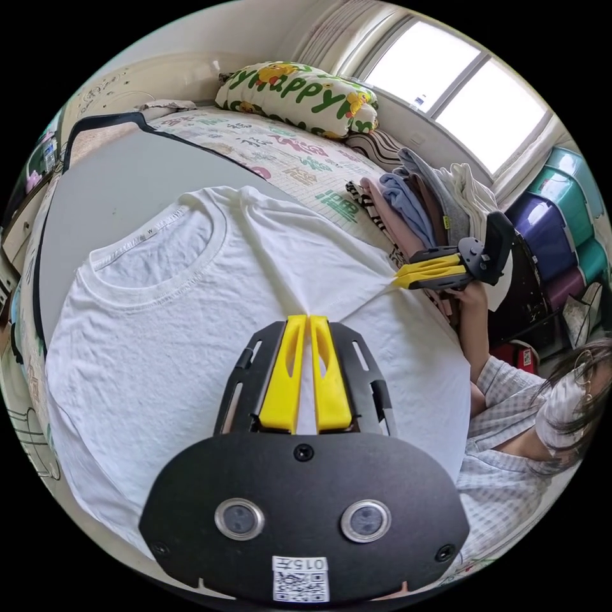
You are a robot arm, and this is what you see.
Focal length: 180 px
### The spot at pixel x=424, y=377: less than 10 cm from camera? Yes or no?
no

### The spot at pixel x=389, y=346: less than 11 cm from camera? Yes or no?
no

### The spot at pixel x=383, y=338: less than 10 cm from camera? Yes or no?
no

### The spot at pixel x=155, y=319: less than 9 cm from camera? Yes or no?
no

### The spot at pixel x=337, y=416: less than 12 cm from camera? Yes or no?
yes

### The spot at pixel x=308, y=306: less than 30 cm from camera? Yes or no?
yes

